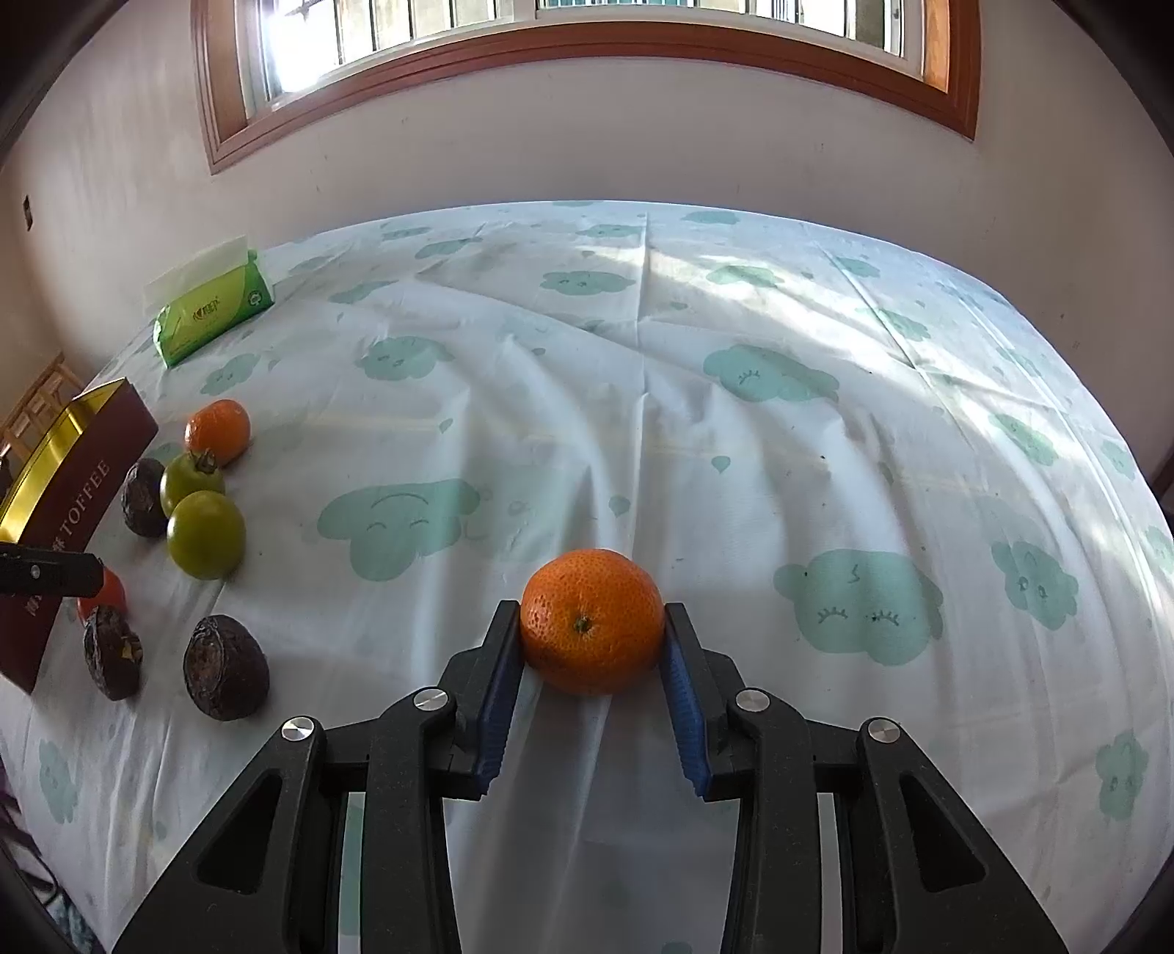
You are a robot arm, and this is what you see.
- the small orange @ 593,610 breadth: 4 cm
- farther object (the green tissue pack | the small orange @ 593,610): the green tissue pack
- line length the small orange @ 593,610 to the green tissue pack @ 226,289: 45 cm
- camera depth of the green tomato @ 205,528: 12 cm
